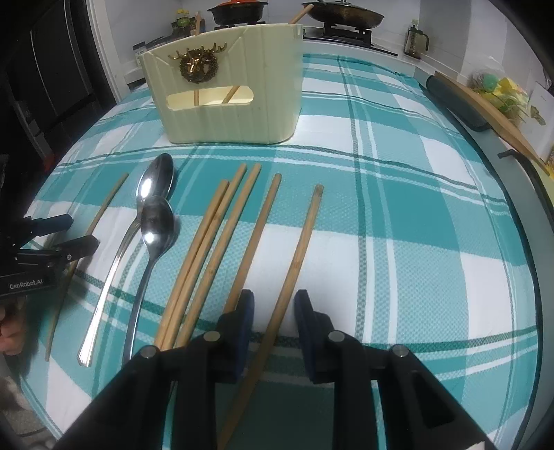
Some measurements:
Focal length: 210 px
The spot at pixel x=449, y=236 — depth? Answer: 5.5 in or so.
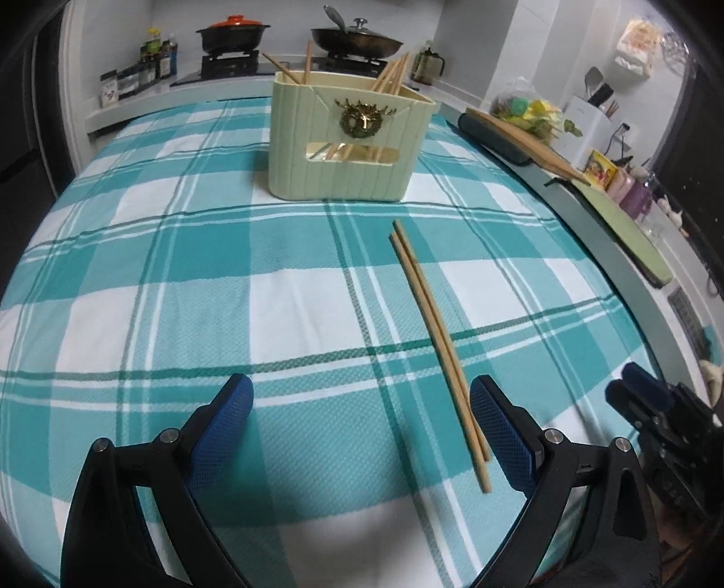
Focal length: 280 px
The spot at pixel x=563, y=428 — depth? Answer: 6.5 in or so.
